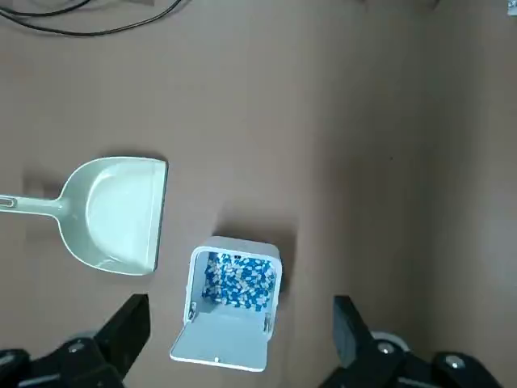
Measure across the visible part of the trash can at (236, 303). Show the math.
Physical span ~ 14.9 cm
Edges: (186, 295), (276, 311)
Span in the image = sqrt((276 - 186)**2 + (311 - 295)**2) = 91 px
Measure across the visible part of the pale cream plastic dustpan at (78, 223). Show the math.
Physical span ~ 18.1 cm
Edges: (75, 256), (86, 163)
Span in the image = sqrt((86 - 75)**2 + (256 - 163)**2) = 94 px
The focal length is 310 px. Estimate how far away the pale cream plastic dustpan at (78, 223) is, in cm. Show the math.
Depth = focal length * physical span / span in the image = 310 * 18.1 / 94 = 59.7 cm
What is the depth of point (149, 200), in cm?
62.7
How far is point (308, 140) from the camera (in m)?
0.609
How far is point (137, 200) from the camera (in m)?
0.629
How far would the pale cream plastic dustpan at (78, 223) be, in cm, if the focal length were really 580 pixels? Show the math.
Depth = focal length * physical span / span in the image = 580 * 18.1 / 94 = 111.7 cm
